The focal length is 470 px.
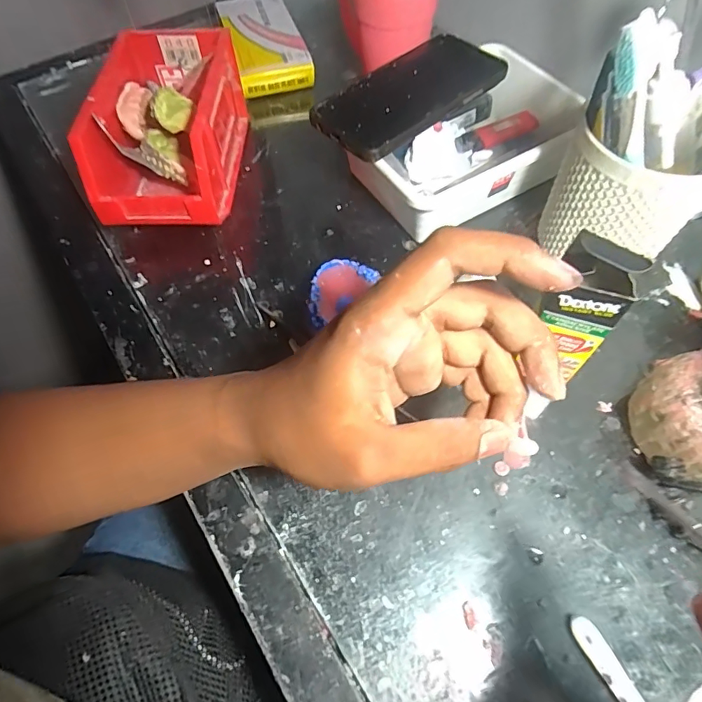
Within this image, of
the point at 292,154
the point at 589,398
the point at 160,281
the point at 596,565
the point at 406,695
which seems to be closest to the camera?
the point at 406,695

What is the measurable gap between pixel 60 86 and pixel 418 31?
1.297ft

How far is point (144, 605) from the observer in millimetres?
323

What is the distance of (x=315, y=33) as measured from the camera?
0.548m

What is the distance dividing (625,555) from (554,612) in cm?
5.5

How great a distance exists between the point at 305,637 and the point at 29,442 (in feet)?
0.641

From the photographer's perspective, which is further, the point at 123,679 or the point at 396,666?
the point at 123,679

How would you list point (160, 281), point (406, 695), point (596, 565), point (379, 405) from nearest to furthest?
1. point (379, 405)
2. point (406, 695)
3. point (596, 565)
4. point (160, 281)

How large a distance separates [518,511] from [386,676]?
0.391ft

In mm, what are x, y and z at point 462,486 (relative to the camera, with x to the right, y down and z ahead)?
(70, 86, 301)

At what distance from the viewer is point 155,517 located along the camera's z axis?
466 millimetres

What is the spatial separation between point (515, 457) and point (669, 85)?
0.760 feet

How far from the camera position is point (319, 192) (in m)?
0.429

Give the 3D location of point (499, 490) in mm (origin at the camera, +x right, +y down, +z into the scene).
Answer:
(93, 88, 299)

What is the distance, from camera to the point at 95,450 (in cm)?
25.7

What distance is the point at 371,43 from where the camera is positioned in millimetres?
442

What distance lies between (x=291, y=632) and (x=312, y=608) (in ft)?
0.054

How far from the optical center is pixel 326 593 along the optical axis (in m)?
0.273

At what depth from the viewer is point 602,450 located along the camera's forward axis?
31.0cm

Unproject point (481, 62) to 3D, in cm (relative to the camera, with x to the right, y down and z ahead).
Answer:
(11.2, -24.8, 40.6)

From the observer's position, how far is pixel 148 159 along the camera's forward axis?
15.36 inches

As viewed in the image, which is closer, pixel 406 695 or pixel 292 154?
pixel 406 695
